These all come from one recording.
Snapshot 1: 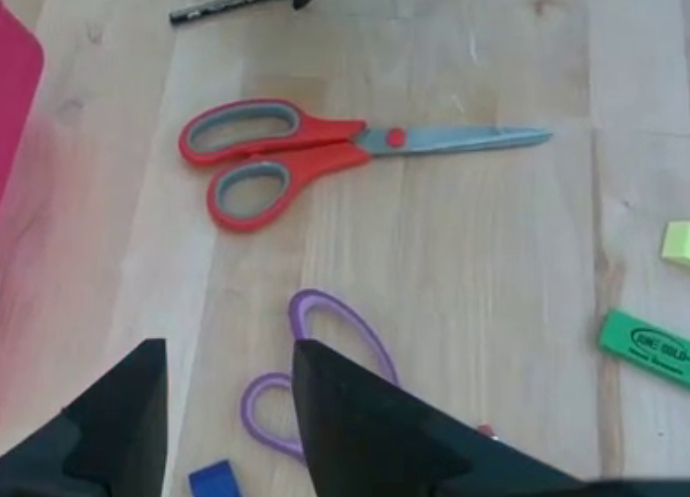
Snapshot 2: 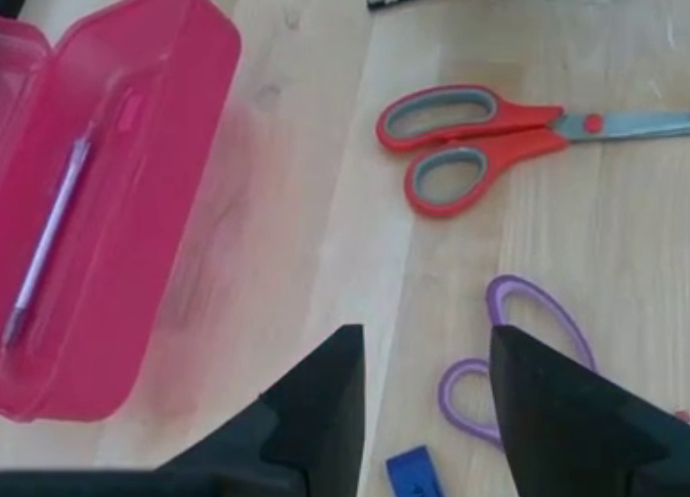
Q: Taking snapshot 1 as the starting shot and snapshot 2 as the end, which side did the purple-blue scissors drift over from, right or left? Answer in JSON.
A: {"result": "left"}
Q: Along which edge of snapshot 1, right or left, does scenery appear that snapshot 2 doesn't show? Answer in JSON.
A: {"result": "right"}
